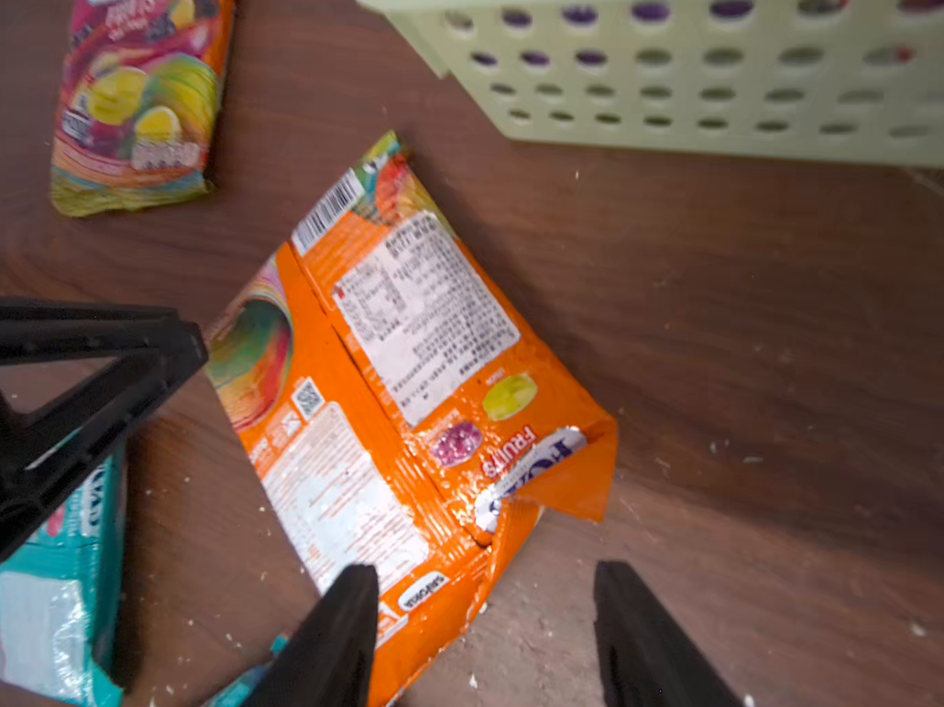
Prompt: Say whether the orange candy bag @ column 399, row 371 is less than 14 cm from the pincer tips. (Y/N)
Response: Y

